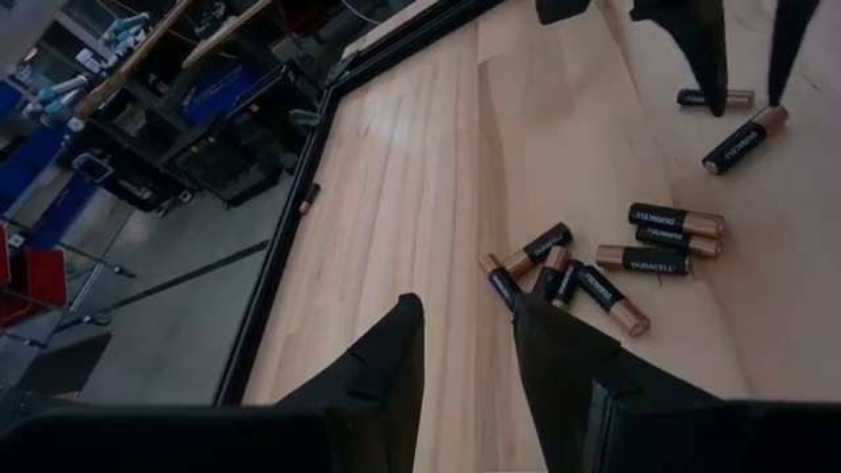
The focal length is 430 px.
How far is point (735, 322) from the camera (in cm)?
20.9
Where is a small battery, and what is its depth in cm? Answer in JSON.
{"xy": [649, 260], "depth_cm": 23.9}
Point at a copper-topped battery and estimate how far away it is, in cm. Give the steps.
Pixel: (764, 125)
Edges: (709, 170), (785, 107)
Apparent size = √((785 - 709)² + (170 - 107)²) = 99 px
True size ≈ 5.5 cm
Depth = focal length × true size / apparent size = 430 × 5.5 / 99 = 23.9 cm
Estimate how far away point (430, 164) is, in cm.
43.5
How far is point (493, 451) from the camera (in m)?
0.242
